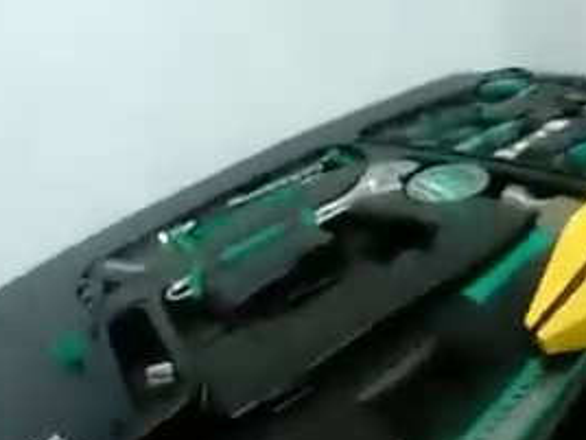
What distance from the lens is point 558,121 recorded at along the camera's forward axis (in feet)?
1.196

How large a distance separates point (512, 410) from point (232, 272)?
18.1cm

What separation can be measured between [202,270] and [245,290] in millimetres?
54

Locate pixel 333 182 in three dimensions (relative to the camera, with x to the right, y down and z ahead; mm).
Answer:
(31, -29, 363)

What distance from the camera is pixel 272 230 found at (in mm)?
310

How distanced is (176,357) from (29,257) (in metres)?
0.501

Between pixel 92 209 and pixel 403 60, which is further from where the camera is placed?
pixel 403 60

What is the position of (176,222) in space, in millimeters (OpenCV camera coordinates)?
(-105, 0, 405)

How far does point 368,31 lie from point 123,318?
2.151ft

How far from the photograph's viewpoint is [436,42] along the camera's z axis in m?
0.813

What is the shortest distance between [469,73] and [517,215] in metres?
0.709

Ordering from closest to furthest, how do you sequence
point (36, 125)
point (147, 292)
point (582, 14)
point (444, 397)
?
point (444, 397) → point (147, 292) → point (36, 125) → point (582, 14)

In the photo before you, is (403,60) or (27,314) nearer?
(27,314)

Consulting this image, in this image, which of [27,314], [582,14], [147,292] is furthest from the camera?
[582,14]

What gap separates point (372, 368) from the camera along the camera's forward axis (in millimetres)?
166

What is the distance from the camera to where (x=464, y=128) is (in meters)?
0.417

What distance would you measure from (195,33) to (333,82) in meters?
0.243

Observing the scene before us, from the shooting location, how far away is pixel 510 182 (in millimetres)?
272

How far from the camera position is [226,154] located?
69.9 cm

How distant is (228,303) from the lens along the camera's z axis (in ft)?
0.793

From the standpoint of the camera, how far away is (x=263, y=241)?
297 mm

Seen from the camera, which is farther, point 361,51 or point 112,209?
point 361,51

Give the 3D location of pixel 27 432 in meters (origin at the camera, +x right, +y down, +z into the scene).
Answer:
(-0.176, 0.126, 0.238)
